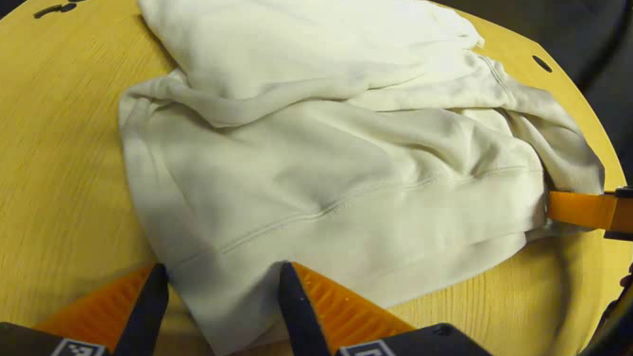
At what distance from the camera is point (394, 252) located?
0.164 metres

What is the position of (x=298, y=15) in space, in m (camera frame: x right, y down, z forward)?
(-0.008, -0.167, 0.241)

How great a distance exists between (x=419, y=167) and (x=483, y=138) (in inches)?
2.19

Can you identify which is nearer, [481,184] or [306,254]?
[306,254]

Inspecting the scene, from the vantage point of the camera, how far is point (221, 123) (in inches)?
6.45

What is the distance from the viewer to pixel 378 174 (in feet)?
0.606

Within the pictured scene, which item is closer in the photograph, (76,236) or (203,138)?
(76,236)

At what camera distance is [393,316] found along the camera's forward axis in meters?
0.102

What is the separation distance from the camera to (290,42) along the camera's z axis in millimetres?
210

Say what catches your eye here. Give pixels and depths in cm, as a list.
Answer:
- pale wooden counter [2,177]: 12.2 cm
- cream sweatshirt [341,158]: 18.2 cm

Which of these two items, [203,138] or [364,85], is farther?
[364,85]

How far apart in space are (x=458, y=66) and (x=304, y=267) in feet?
0.835

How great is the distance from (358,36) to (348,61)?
0.064 m

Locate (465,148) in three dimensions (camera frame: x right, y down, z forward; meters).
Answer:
(0.104, -0.019, 0.190)

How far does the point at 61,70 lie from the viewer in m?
0.182

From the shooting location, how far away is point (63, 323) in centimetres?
6.6

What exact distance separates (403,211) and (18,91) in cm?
33.1

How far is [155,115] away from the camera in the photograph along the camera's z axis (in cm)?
17.0
